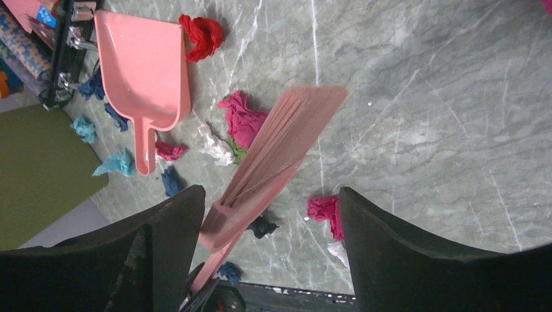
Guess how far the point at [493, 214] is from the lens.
242 mm
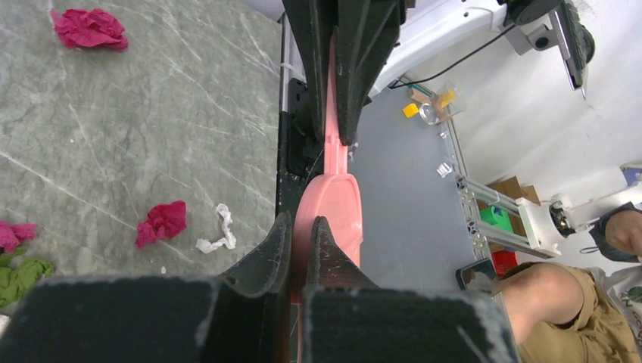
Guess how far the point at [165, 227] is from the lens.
358 mm
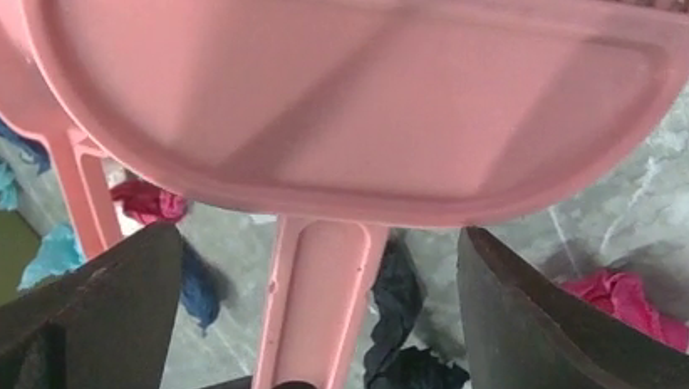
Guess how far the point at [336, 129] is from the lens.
134 mm
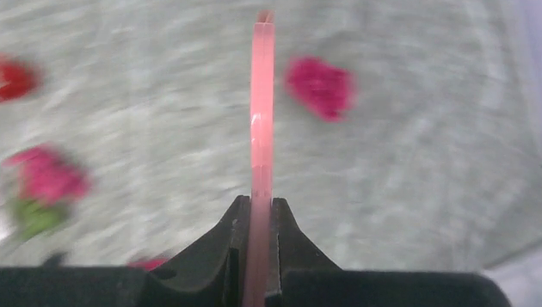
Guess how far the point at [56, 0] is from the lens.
353 mm
